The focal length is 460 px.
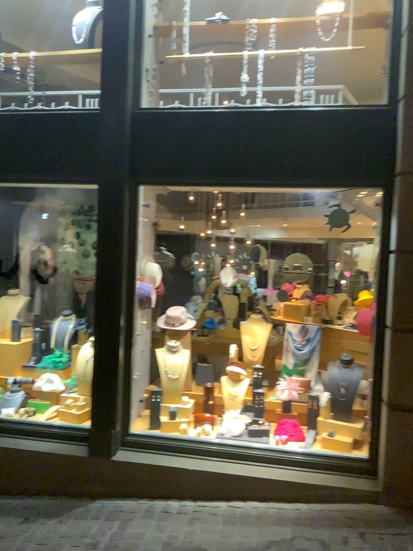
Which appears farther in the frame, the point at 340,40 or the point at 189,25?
the point at 189,25

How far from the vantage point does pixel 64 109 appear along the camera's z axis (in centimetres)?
330

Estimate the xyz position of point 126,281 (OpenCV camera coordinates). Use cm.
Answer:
(-56, 9, 326)

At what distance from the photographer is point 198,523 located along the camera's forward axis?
2723 mm

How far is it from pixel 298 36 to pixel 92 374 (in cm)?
294

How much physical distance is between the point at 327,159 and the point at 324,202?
28 cm

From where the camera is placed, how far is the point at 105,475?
314 cm

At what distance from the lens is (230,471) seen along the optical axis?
302cm

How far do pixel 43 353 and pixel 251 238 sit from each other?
238cm

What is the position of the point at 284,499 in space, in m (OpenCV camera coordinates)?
(0.50, 1.46, 2.92)

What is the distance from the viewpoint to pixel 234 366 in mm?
3828

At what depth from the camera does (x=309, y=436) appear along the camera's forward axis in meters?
3.31

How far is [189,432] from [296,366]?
3.73 feet

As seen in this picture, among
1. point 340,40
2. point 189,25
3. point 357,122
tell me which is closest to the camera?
point 357,122

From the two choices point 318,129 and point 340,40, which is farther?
point 340,40

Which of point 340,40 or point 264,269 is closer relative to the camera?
point 264,269

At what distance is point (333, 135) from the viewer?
2984mm

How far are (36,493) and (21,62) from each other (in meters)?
3.29

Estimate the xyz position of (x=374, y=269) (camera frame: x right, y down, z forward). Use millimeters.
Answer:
(1097, -3, 2980)

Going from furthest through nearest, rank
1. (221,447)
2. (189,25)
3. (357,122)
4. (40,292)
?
(40,292)
(189,25)
(221,447)
(357,122)

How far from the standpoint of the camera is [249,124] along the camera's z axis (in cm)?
307

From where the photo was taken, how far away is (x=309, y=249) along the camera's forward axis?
3.11 m

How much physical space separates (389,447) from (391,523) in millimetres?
409
